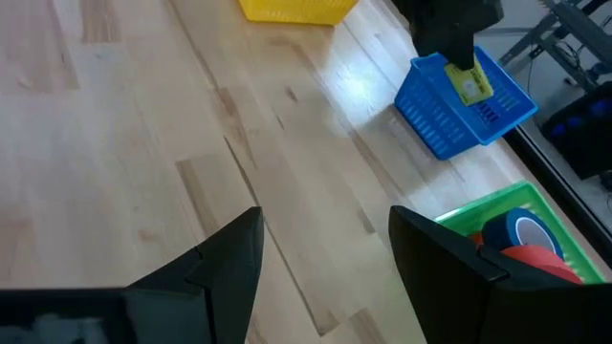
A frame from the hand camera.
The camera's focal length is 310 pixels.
Centring the blue roll at (x=514, y=228) horizontally in the frame: does it need to travel right or left?
=> left
Which way should someone move the green tray at (x=523, y=197) so it appears centred left-to-right in the photo, with the camera unchanged?
=> left
